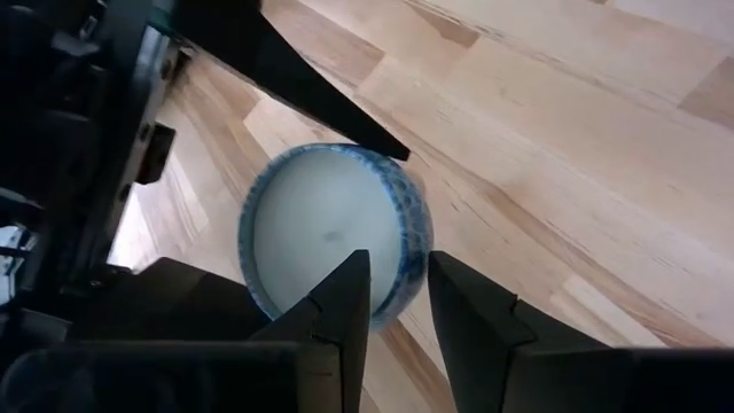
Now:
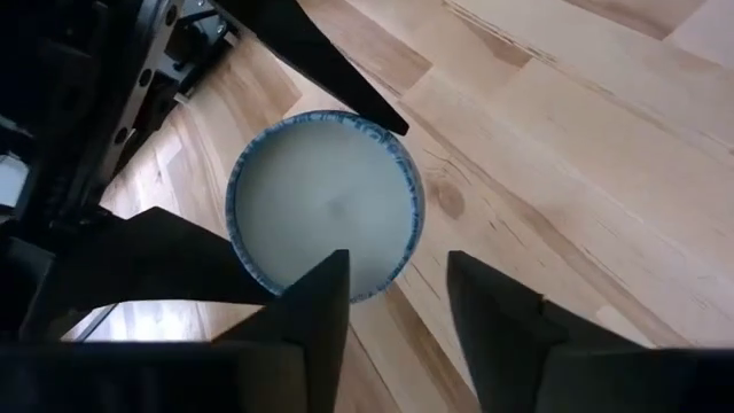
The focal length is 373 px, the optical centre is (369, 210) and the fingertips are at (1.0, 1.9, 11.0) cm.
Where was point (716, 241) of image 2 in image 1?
[671, 198]
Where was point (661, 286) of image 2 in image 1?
[623, 249]
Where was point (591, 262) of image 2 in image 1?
[554, 233]
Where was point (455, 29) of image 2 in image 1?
[404, 15]
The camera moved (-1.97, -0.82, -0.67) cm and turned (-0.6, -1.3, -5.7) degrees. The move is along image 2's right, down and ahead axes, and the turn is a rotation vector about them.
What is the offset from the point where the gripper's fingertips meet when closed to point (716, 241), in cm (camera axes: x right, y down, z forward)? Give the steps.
Match in image 1: (671, 198)
Lens distortion: small
With the camera's turn undone = (671, 198) rotated by (0.6, 1.3, 5.7) degrees = (685, 225)
Parallax in x = 685 − 716 = -31 px
Pixels from centre = 685 − 369 = 316 px
Depth = (focal length × move right − pixels from centre × move ahead) / parallax = (373 × (-1.97) − 316 × (-0.67)) / (-31) = (-734.81 − (-211.72)) / (-31) = -523.09 / (-31) = 16.9 cm
Right of the camera ≈ 15.9 cm
Down from the camera ≈ 1.4 cm
From the fingertips = (right, down, depth) − fingertips = (15.9, 1.4, 16.9) − (1.0, 1.9, 11.0) = (14.9, -0.5, 5.9) cm
If I closed now, would that point be between the fingertips? no
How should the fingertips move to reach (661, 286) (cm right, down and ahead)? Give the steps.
Match in image 1: (623, 249)
Lens distortion: small
With the camera's turn undone = (623, 249) rotated by (0.6, 1.3, 5.7) degrees = (630, 271)
Parallax in x = 630 − 661 = -31 px
Pixels from centre = 630 − 369 = 261 px
Depth = (focal length × move right − pixels from centre × move ahead) / parallax = (373 × (-1.97) − 261 × (-0.67)) / (-31) = (-734.81 − (-174.87)) / (-31) = -559.94 / (-31) = 18.1 cm
Right of the camera = (x − centre x) × depth / focal length = (661 − 369) × 18.1 / 373 = 14.2 cm
Down from the camera = (y − centre y) × depth / focal length = (286 − 210) × 18.1 / 373 = 3.7 cm
From the fingertips = (right, down, depth) − fingertips = (14.2, 3.7, 18.1) − (1.0, 1.9, 11.0) = (13.2, 1.8, 7.1) cm
If I closed now, would that point be between the fingertips? no
